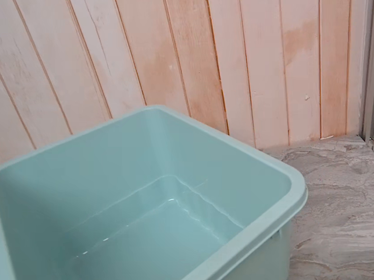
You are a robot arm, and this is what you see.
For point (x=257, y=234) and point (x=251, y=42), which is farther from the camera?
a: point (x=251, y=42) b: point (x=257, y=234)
a

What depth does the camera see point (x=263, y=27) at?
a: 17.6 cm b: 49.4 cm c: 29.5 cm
b

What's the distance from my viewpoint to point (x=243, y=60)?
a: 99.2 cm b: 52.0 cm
b

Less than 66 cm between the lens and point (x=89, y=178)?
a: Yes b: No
a

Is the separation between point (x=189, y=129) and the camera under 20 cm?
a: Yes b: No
b

